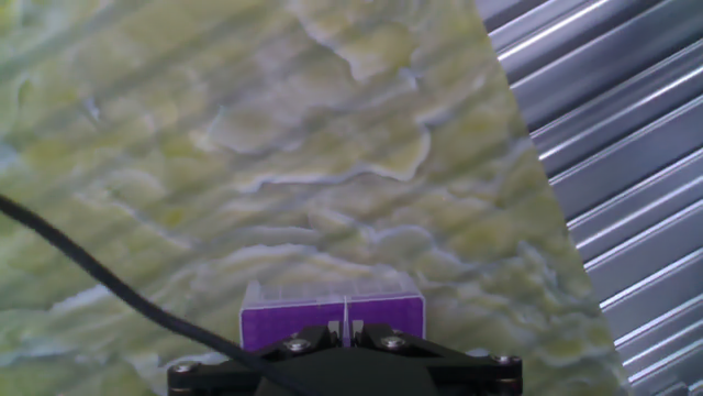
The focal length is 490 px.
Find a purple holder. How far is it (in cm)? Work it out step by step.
Position in the image: (375, 300)
Edges: (240, 316), (424, 306)
Span in the image = sqrt((424 - 240)^2 + (316 - 306)^2) = 184 px
True span: about 12.0 cm
Depth = focal length * true span / span in the image = 490 * 12.0 / 184 = 32.0 cm
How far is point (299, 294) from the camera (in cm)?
34.3
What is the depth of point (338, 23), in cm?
32.5
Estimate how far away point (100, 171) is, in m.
0.328
